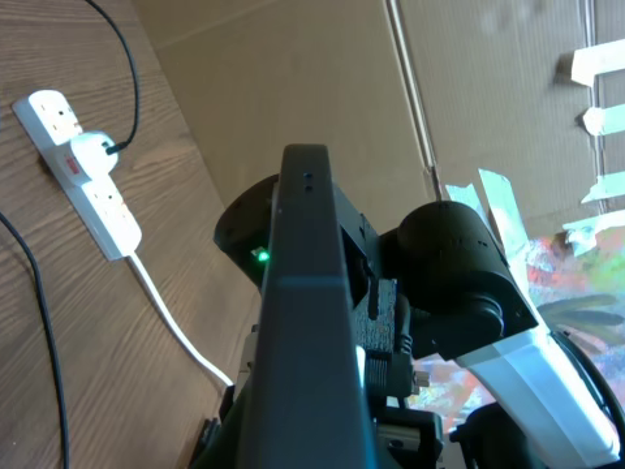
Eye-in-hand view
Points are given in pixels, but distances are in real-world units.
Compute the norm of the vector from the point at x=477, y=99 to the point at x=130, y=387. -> 28.9 inches
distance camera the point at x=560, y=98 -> 30.6 inches
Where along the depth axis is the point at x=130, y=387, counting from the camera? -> 19.4 inches
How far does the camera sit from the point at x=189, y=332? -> 25.3 inches
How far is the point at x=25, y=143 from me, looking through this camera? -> 17.3 inches
